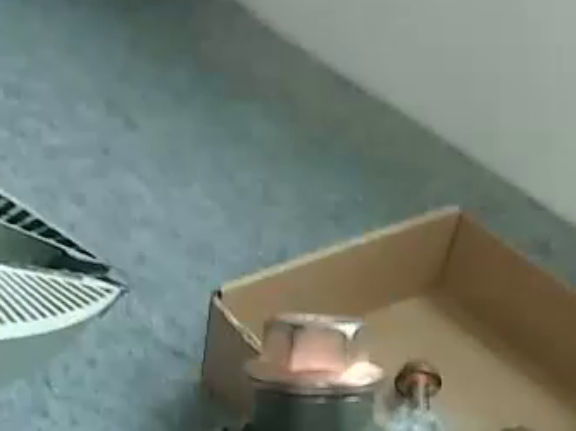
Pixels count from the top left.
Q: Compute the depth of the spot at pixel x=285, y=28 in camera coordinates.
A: 0.701 meters.
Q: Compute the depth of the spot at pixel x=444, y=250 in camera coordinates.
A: 0.402 meters.
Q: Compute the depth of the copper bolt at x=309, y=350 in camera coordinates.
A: 0.115 meters.
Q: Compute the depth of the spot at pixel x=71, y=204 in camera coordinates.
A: 0.431 meters.
